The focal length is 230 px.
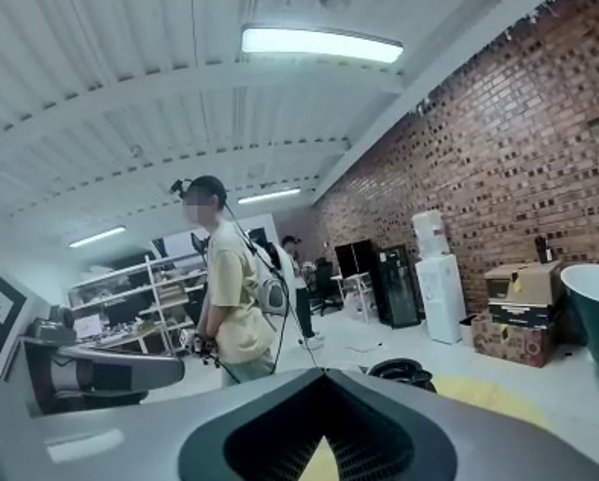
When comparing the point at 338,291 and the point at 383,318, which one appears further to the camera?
the point at 338,291

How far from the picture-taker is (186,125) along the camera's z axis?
2420mm

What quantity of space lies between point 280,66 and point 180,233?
169.44 inches

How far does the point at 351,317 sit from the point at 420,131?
2827 mm

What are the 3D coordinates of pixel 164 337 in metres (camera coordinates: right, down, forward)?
(-2.553, 1.726, 3.815)

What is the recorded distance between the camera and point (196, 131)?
101.85 inches

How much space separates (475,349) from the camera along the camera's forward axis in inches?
58.83

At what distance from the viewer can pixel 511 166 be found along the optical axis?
1.32 m

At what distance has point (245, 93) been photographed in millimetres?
2188

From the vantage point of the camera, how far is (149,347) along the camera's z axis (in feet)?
11.43

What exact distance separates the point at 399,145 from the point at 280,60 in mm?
1596

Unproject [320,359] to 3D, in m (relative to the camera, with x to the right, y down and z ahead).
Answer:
(0.209, 1.339, 2.363)

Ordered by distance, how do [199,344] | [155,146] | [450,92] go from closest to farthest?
[199,344]
[450,92]
[155,146]

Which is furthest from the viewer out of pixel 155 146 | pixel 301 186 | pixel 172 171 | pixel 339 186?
pixel 301 186

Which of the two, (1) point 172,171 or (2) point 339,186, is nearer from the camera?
(1) point 172,171

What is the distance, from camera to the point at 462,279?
6.430 feet

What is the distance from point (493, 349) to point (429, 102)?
2370mm

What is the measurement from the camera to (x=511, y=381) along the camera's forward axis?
38.44 inches

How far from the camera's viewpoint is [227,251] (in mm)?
1061

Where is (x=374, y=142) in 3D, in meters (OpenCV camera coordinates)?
(0.981, -1.343, 2.905)

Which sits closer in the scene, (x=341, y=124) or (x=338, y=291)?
(x=341, y=124)

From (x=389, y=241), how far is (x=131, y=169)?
3.72 metres

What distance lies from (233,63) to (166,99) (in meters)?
0.73
